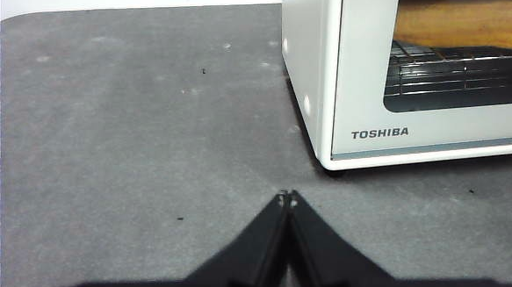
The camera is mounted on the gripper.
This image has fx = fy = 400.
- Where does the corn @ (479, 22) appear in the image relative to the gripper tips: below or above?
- In the image, the corn @ (479, 22) is above the gripper tips.
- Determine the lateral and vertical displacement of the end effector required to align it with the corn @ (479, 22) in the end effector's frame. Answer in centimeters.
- The gripper should go 12.2 centimeters right and 4.2 centimeters up.
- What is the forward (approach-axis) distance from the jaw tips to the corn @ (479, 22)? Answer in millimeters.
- About 158 millimeters, forward only.
